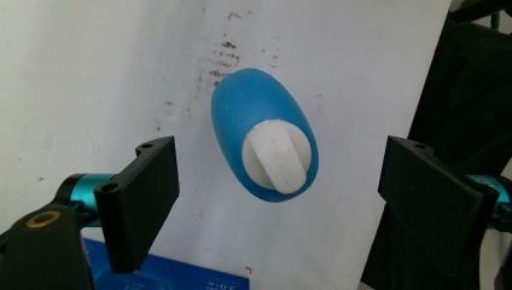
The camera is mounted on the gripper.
(1) I'm about to grab the white end cap. How wide is it?
[A] 3cm
[B] 2cm
[C] 6cm
Solution: A
